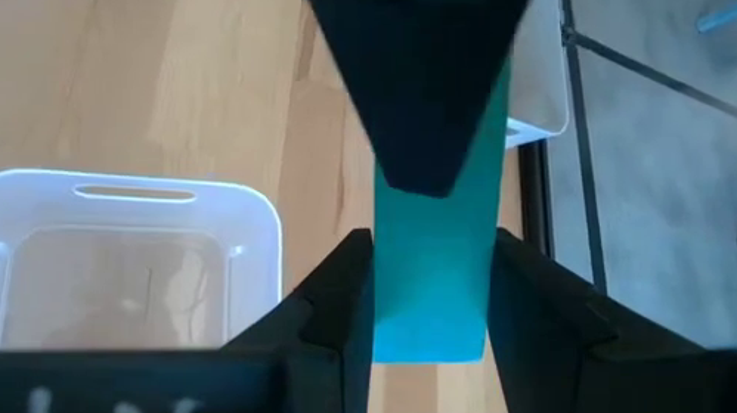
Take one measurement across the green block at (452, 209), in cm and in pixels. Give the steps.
True size ~ 2.5 cm
Opposite edges: (374, 204), (496, 213)
Size in pixels = sqrt((496 - 374)**2 + (213 - 204)**2) = 122 px
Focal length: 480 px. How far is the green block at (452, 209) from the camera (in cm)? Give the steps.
Distance from the camera = focal length * true size / size in pixels = 480 * 2.5 / 122 = 9.8 cm
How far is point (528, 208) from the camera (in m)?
0.461
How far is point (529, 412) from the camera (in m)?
0.070
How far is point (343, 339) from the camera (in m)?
0.065
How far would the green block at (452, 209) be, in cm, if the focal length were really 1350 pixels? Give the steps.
Distance from the camera = focal length * true size / size in pixels = 1350 * 2.5 / 122 = 27.7 cm
